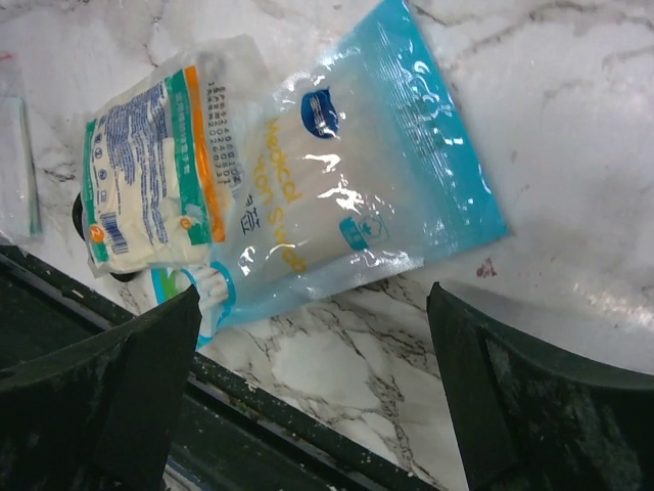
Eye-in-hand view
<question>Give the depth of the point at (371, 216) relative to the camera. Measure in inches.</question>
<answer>approximately 6 inches</answer>
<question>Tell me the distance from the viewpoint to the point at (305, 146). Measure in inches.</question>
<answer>approximately 6 inches</answer>
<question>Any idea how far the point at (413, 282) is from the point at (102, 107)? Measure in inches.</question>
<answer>approximately 8 inches</answer>
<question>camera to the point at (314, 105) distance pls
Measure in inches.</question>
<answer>approximately 6 inches</answer>
